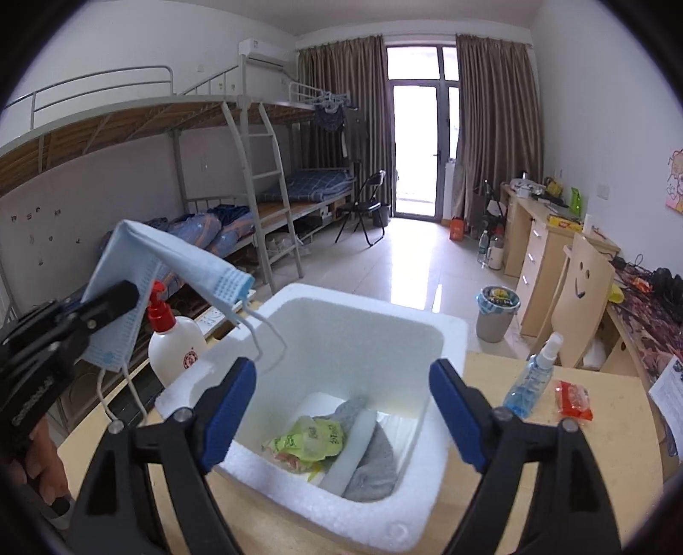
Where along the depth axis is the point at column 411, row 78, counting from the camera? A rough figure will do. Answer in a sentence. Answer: The point at column 411, row 78 appears at a camera distance of 257 centimeters.
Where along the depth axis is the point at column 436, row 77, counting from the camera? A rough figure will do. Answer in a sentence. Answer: The point at column 436, row 77 appears at a camera distance of 243 centimeters.
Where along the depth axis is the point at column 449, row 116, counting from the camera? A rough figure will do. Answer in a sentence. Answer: The point at column 449, row 116 appears at a camera distance of 265 centimeters.
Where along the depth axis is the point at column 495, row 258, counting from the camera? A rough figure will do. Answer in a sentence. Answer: The point at column 495, row 258 appears at a camera distance of 218 centimeters.
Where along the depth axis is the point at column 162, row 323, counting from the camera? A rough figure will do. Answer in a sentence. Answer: The point at column 162, row 323 appears at a camera distance of 22 centimeters.
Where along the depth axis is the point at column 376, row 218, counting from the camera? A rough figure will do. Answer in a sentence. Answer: The point at column 376, row 218 appears at a camera distance of 317 centimeters.
